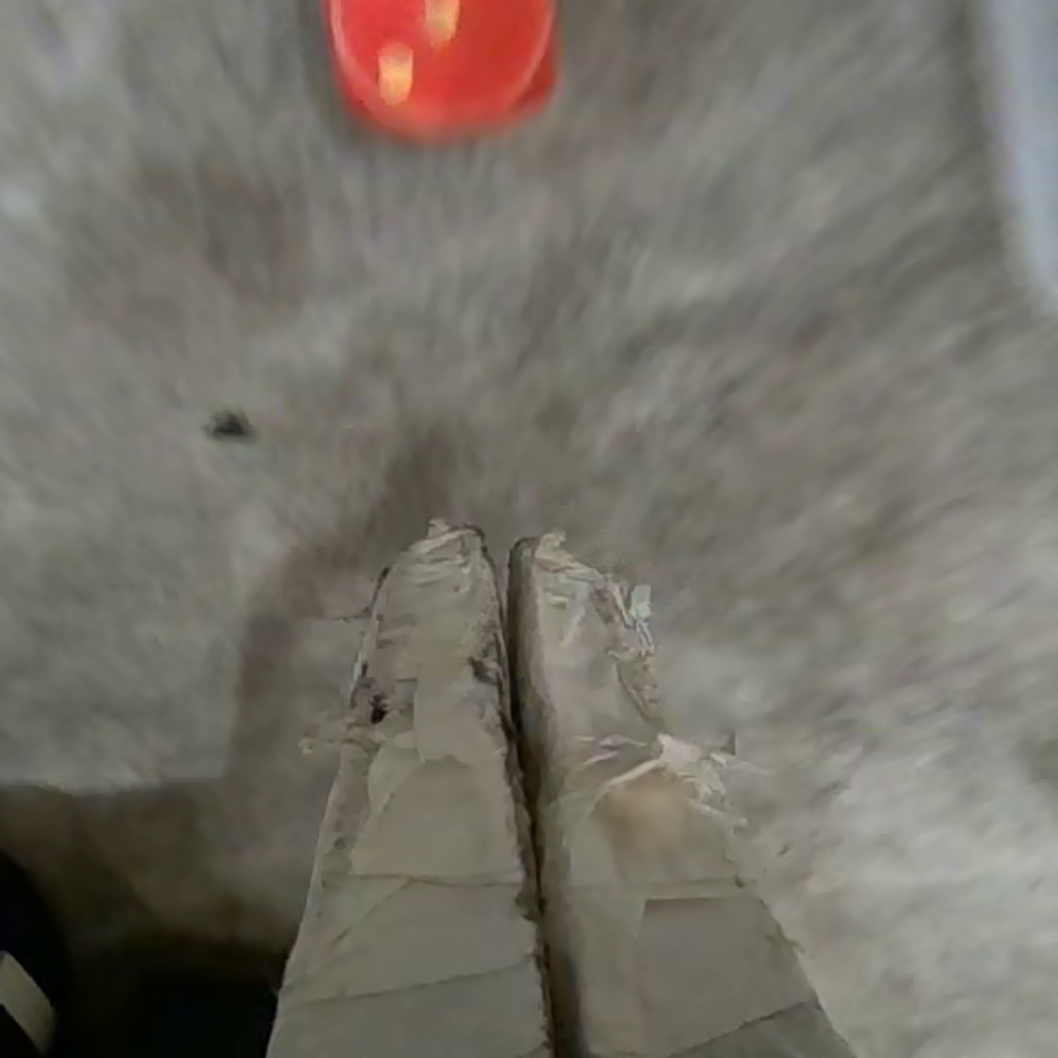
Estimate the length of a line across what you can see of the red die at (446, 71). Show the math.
Actual size ≈ 4.8 cm
Endpoints: (335, 71), (556, 71)
Apparent size = 556 − 335 = 221 px
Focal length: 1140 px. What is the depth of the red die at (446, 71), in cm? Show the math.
Depth = focal length × actual size ÷ apparent size = 1140 × 4.8 ÷ 221 = 24.8 cm
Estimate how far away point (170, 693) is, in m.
0.437
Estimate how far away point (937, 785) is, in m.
0.429
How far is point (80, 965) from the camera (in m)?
0.557
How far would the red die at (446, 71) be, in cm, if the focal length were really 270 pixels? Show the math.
Depth = focal length × actual size ÷ apparent size = 270 × 4.8 ÷ 221 = 5.9 cm
